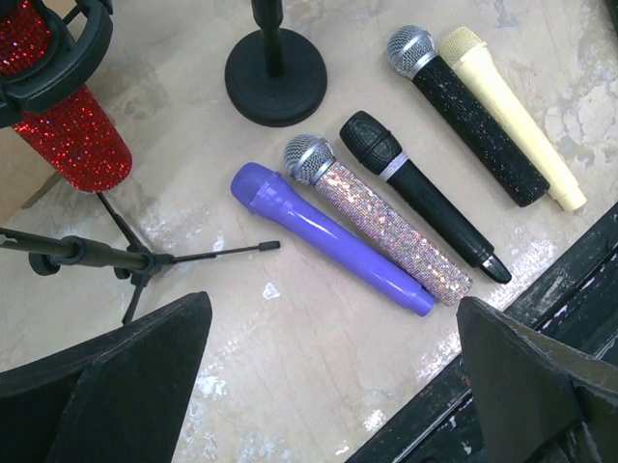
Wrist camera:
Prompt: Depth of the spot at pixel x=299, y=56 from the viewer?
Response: 452 mm

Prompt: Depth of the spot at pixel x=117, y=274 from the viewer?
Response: 403 mm

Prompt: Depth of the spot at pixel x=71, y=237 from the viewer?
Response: 289 mm

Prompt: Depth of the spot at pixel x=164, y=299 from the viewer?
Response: 437 mm

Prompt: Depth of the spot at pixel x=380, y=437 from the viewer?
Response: 417 mm

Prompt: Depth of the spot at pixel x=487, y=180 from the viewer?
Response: 448 mm

